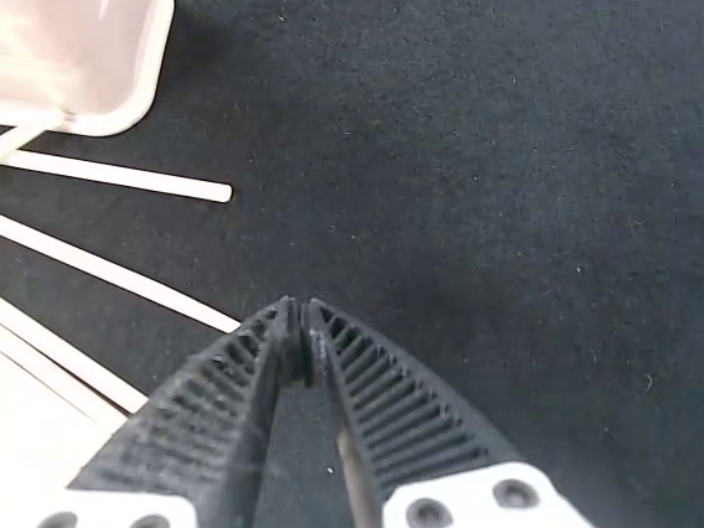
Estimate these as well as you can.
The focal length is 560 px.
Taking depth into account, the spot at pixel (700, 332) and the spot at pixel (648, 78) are 10 cm apart.
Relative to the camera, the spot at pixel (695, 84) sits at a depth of 21 cm.
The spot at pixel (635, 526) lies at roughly 17 cm from the camera.
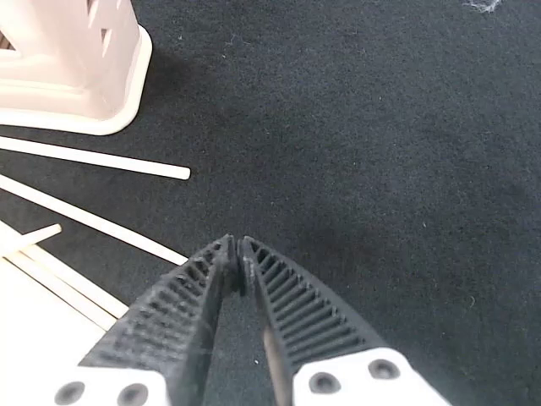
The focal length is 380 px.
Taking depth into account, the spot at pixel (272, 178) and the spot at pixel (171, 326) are 12 cm apart.
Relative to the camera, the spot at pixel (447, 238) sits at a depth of 19 cm.
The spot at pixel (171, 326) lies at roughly 9 cm from the camera.
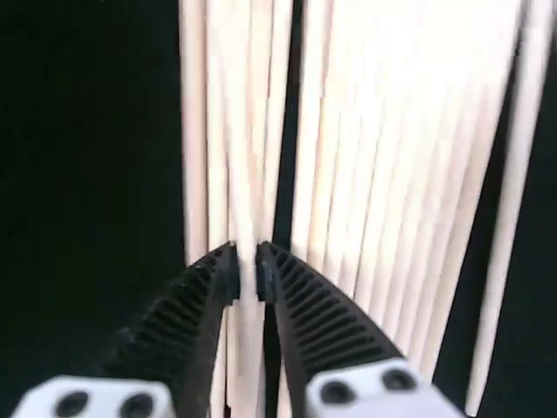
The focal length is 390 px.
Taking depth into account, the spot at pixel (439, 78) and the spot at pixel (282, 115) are 5 cm apart.
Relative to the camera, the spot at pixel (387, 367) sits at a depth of 8 cm.
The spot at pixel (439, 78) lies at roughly 12 cm from the camera.
